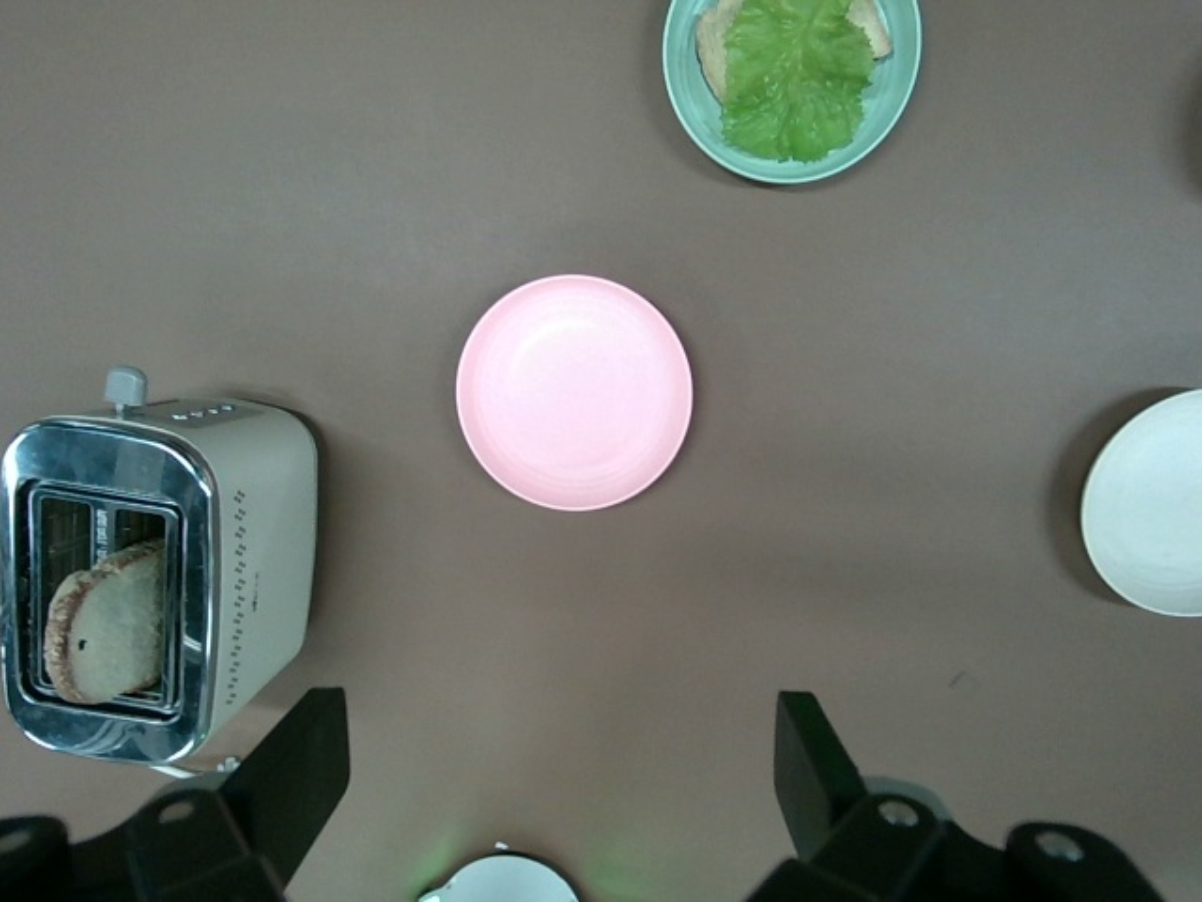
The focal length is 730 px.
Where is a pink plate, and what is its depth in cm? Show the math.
Pixel: (577, 393)
Opposite edges: (489, 308), (658, 477)
Apparent span = sqrt((658 - 489)^2 + (477 - 308)^2) = 239 px
Actual span ≈ 20.1 cm
Distance = focal length * actual span / apparent span = 730 * 20.1 / 239 = 61.4 cm
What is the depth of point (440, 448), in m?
0.65
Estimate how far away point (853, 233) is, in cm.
60.6
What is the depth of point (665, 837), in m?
0.70
